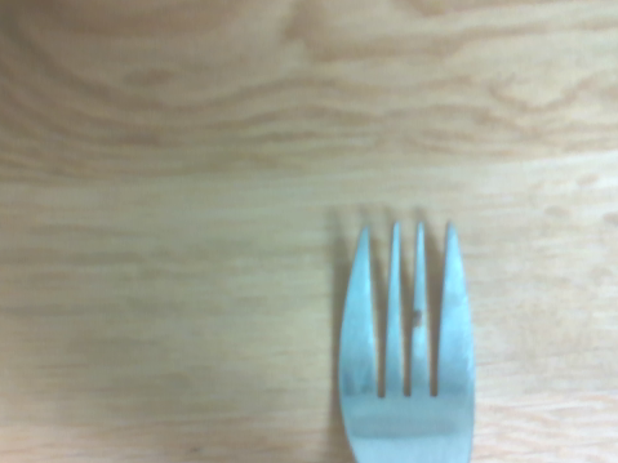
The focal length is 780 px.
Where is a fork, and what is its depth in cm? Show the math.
Pixel: (410, 439)
Endpoints: (341, 408), (472, 408)
Apparent span = 472 - 341 = 131 px
Real span ≈ 2.5 cm
Distance = focal length * real span / apparent span = 780 * 2.5 / 131 = 14.9 cm
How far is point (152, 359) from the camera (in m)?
0.165
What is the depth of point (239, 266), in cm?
16.5
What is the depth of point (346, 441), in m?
0.165
